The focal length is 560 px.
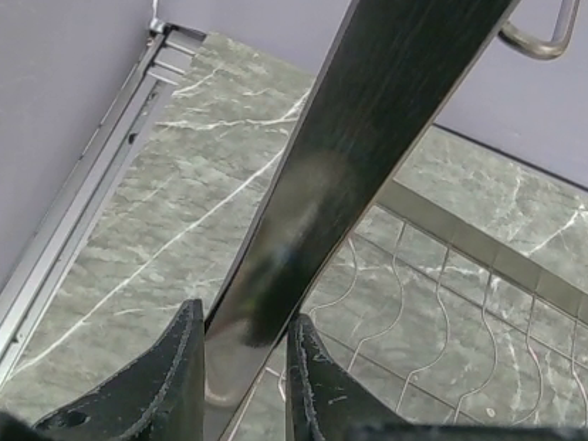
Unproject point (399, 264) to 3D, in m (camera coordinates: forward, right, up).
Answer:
(0.466, 0.088, -0.037)

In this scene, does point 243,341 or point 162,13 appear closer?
point 243,341

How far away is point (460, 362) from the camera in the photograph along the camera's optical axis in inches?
17.03

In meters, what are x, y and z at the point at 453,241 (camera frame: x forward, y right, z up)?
(0.499, 0.142, -0.019)

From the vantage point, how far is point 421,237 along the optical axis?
49.0 cm

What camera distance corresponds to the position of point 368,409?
8.1 centimetres

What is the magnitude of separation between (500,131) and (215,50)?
0.993ft

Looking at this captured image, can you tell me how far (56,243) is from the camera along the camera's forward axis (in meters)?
0.39

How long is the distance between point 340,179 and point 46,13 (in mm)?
258

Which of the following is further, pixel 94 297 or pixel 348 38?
pixel 94 297

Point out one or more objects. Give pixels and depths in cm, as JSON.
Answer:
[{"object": "chrome rack leg", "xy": [421, 38], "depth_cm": 8.5}]

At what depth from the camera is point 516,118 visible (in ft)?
1.89

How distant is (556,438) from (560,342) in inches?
19.68

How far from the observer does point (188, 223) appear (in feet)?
1.39

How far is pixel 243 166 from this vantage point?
47.0 cm

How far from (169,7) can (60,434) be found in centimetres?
53.1

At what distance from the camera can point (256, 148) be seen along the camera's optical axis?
1.594ft

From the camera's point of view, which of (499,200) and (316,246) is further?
(499,200)
